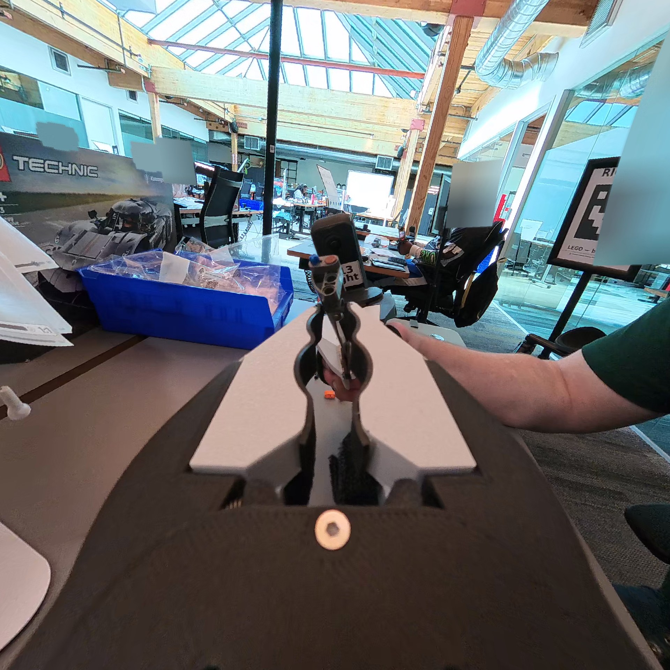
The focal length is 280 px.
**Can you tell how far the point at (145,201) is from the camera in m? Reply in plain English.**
Estimated at 0.537 m.

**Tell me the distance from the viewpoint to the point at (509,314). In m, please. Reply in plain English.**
Depth: 3.591 m.

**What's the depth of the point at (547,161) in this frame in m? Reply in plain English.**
Roughly 3.338 m from the viewpoint.

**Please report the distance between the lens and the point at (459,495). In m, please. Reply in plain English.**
The point at (459,495) sits about 0.058 m away.

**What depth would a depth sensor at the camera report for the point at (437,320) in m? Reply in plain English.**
I'd estimate 2.905 m.

